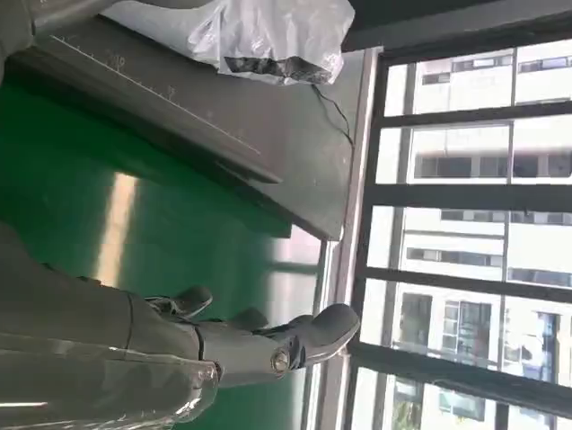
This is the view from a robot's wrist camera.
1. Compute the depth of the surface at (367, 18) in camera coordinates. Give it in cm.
40.2
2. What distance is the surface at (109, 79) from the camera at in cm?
25.1
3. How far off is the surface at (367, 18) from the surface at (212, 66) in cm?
17.3
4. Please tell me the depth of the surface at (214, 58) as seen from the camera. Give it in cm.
30.4
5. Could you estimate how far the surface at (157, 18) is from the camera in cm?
25.2
